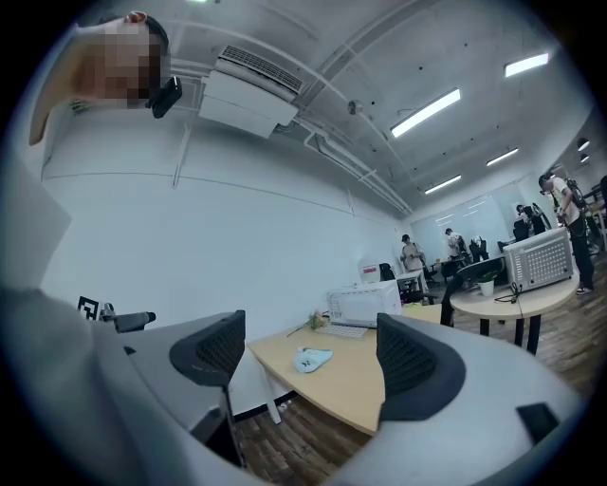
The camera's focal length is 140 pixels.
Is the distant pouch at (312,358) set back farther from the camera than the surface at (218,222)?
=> no
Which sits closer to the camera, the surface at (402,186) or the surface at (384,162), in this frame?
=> The surface at (384,162) sits closer.
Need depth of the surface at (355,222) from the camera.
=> Roughly 257 centimeters from the viewpoint.
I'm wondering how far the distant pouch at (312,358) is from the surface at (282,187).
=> They're about 171 centimeters apart.
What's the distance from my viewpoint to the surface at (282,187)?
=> 171 centimeters or so.
